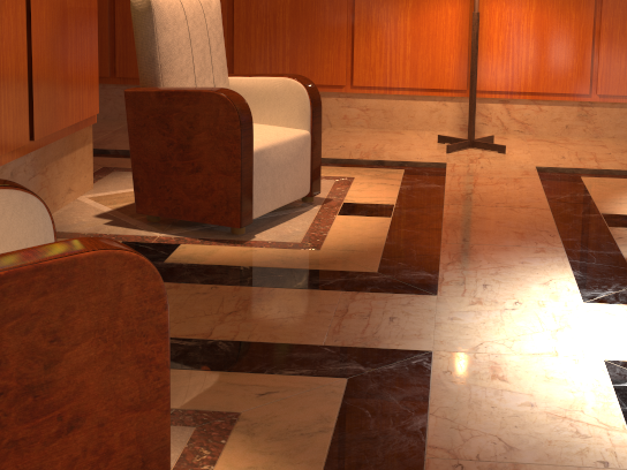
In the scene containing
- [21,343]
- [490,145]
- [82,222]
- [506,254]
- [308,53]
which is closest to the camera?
[21,343]

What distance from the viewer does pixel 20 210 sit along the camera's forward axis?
8.22ft

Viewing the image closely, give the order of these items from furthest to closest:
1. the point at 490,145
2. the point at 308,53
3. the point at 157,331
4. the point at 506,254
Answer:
the point at 308,53 > the point at 490,145 > the point at 506,254 > the point at 157,331

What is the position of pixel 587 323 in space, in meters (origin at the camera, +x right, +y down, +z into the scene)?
(0.88, 0.29, 3.30)

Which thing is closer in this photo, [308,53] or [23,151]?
[23,151]

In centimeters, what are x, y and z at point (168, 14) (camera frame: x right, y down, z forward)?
(-62, -94, 434)

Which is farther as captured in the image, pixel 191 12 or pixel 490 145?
pixel 490 145

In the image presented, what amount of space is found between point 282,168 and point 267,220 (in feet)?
0.79

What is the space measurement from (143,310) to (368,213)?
2.66 m

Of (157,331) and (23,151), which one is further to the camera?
(23,151)

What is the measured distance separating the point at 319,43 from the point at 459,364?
4.03 m

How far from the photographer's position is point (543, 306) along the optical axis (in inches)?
136

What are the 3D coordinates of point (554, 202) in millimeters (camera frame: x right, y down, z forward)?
(1163, -154, 4873)

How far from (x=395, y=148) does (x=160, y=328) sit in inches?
166

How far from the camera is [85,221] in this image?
446cm

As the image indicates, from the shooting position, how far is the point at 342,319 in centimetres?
333

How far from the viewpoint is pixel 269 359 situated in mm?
3016

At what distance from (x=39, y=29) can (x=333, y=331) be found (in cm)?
189

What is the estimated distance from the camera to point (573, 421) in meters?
2.63

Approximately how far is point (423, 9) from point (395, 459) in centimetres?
453

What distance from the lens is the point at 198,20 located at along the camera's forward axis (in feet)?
14.8

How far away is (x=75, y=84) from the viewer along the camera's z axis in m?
4.62

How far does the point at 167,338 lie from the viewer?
82.3 inches
